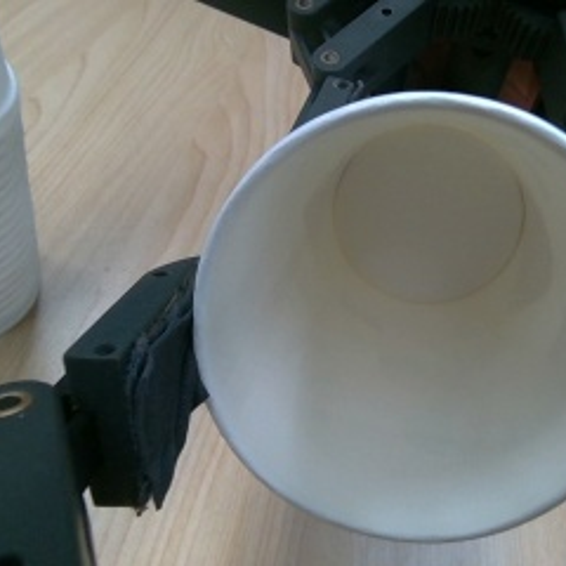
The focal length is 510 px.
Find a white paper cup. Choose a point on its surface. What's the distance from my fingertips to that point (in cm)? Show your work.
Where the fingertips would meet: at (385, 292), depth ≈ 11.2 cm
White paper cup: at (432, 307), depth ≈ 14.4 cm
Forward = object depth - fingertip depth = 14.4 - 11.2 = 3.2 cm
Right of the fingertips ≈ 1.6 cm
Down from the fingertips ≈ 0.5 cm
Straight-line distance = √(forward² + right² + down²) = √(3.2² + 1.6² + 0.5²) = 3.6 cm
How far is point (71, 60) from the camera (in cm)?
34.8
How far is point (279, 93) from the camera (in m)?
0.409
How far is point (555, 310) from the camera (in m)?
0.099
